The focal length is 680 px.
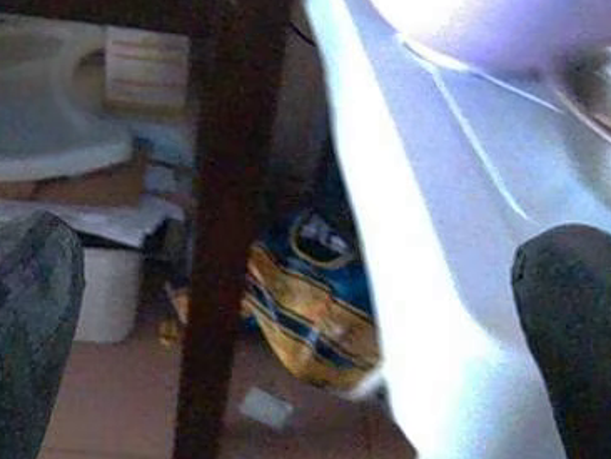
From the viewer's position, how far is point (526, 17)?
10.80 inches

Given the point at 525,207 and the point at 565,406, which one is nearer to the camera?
the point at 565,406

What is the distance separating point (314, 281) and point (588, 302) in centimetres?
82.5

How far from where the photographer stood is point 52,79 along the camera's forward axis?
41.42 inches

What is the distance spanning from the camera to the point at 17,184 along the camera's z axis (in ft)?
2.905

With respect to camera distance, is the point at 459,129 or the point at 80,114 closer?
the point at 459,129

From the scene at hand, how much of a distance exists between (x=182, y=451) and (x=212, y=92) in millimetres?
513

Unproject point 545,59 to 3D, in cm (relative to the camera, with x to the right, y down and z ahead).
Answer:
(9.9, -7.1, 28.8)

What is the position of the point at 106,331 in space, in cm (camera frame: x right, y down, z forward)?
(-29.8, 15.1, 99.3)

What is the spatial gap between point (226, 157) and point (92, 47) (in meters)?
0.644

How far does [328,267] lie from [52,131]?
440mm

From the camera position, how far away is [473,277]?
180mm

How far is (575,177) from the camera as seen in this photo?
0.235 m

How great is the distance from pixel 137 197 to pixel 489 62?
0.692 meters

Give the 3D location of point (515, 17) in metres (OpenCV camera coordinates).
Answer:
(0.083, -0.085, 0.276)

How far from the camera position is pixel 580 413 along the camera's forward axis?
0.087 meters

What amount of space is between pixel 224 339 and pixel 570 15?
0.562 meters

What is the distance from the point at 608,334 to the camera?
8.0 centimetres

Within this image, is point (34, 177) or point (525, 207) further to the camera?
point (34, 177)

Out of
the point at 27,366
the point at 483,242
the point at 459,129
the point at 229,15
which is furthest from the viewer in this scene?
the point at 229,15

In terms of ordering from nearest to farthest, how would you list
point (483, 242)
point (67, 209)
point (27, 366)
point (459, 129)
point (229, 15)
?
point (27, 366) < point (483, 242) < point (459, 129) < point (229, 15) < point (67, 209)

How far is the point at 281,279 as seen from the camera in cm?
92.4

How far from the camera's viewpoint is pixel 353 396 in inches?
33.97
